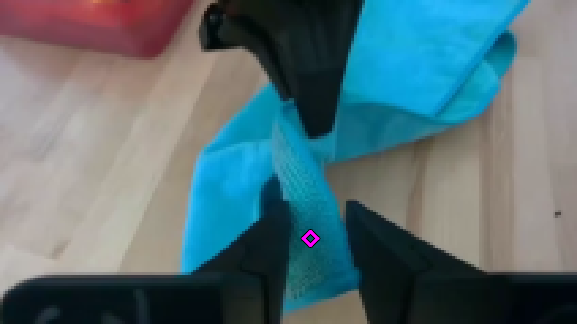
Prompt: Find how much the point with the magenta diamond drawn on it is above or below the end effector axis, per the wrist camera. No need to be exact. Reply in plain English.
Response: A correction of 6 millimeters down.

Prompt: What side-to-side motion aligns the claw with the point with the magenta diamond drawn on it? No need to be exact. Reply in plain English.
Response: 3 millimeters to the left.

